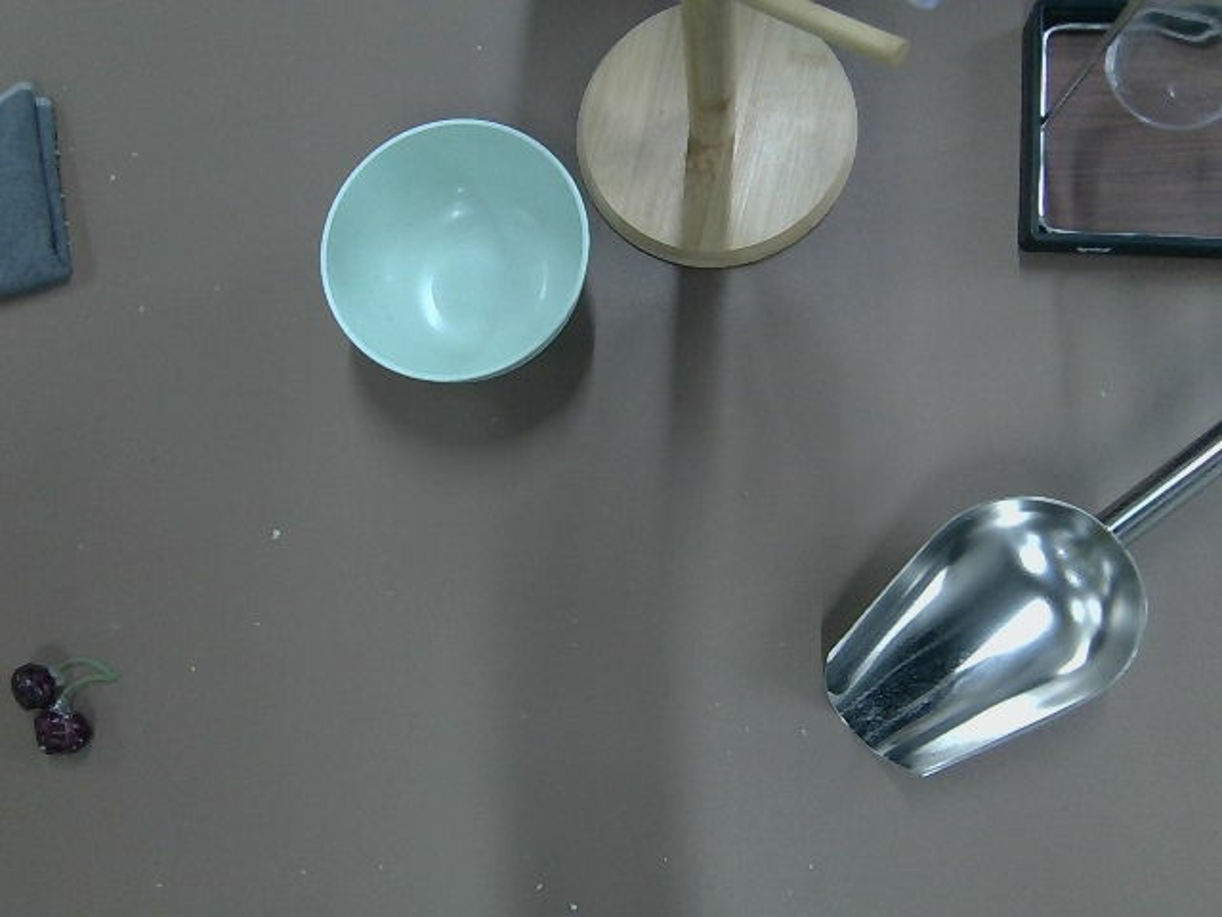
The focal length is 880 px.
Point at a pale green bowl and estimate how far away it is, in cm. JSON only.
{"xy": [455, 234], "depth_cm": 48.2}
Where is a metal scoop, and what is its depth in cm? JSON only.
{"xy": [1012, 619], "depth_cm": 41.2}
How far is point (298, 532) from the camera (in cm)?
48.0
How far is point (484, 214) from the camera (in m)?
0.480
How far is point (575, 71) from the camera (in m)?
0.499
